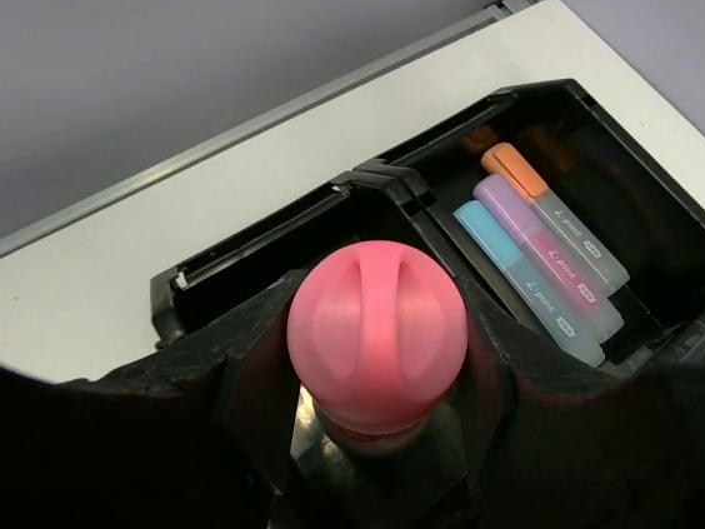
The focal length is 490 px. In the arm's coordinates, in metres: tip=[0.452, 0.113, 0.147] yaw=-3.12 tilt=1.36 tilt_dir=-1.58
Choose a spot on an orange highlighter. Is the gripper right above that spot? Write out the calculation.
Orange highlighter: at (504, 160)
Going straight down, the gripper lands at: (380, 288)
Error right in the picture ≈ 0.090 m
Error up in the picture ≈ 0.132 m
Picture right, in the arm's axes = (cos(yaw), sin(yaw)) = (cos(-3.12), sin(-3.12)) = (-1.000, -0.022)
Picture up, in the arm's axes = (-sin(yaw), cos(yaw)) = (0.022, -1.000)
Move = error right × picture right + error up × picture up = 0.090 × (-1.000, -0.022) + 0.132 × (0.022, -1.000) = (-0.087, -0.134) m
Target = tip + move = (0.452, 0.113) + (-0.087, -0.134) = (0.365, -0.021) m
Length of the move = √((-0.087)² + (-0.134)²) = 0.160 m
Lined up (within 0.02 m)? 0.160 ≥ 0.02, so no
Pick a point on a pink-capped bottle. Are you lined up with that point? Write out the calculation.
Pink-capped bottle: at (376, 332)
Going straight down, the gripper lands at: (380, 288)
Error right in the picture ≈ -0.006 m
Error up in the picture ≈ -0.027 m
Picture right, in the arm's axes = (cos(yaw), sin(yaw)) = (cos(-3.12), sin(-3.12)) = (-1.000, -0.022)
Picture up, in the arm's axes = (-sin(yaw), cos(yaw)) = (0.022, -1.000)
Move = error right × picture right + error up × picture up = -0.006 × (-1.000, -0.022) + (-0.027) × (0.022, -1.000) = (0.005, 0.027) m
Target = tip + move = (0.452, 0.113) + (0.005, 0.027) = (0.457, 0.140) m
Length of the move = √(0.005² + 0.027²) = 0.027 m
Lined up (within 0.02 m)? 0.027 ≥ 0.02, so no
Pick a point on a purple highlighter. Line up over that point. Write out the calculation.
Purple highlighter: at (493, 191)
Going straight down, the gripper lands at: (380, 288)
Error right in the picture ≈ 0.080 m
Error up in the picture ≈ 0.106 m
Picture right, in the arm's axes = (cos(yaw), sin(yaw)) = (cos(-3.12), sin(-3.12)) = (-1.000, -0.022)
Picture up, in the arm's axes = (-sin(yaw), cos(yaw)) = (0.022, -1.000)
Move = error right × picture right + error up × picture up = 0.080 × (-1.000, -0.022) + 0.106 × (0.022, -1.000) = (-0.078, -0.108) m
Target = tip + move = (0.452, 0.113) + (-0.078, -0.108) = (0.374, 0.005) m
Length of the move = √((-0.078)² + (-0.108)²) = 0.133 m
Lined up already (within 0.02 m)? 0.133 ≥ 0.02, so no
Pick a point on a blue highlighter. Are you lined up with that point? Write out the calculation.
Blue highlighter: at (570, 332)
Going straight down, the gripper lands at: (380, 288)
Error right in the picture ≈ 0.120 m
Error up in the picture ≈ 0.022 m (as if seen from straight overhead; perspective puts the point's pixel below the landing spot)
Picture right, in the arm's axes = (cos(yaw), sin(yaw)) = (cos(-3.12), sin(-3.12)) = (-1.000, -0.022)
Picture up, in the arm's axes = (-sin(yaw), cos(yaw)) = (0.022, -1.000)
Move = error right × picture right + error up × picture up = 0.120 × (-1.000, -0.022) + 0.022 × (0.022, -1.000) = (-0.120, -0.025) m
Target = tip + move = (0.452, 0.113) + (-0.120, -0.025) = (0.332, 0.088) m
Length of the move = √((-0.120)² + (-0.025)²) = 0.123 m
Lined up (within 0.02 m)? 0.123 ≥ 0.02, so no
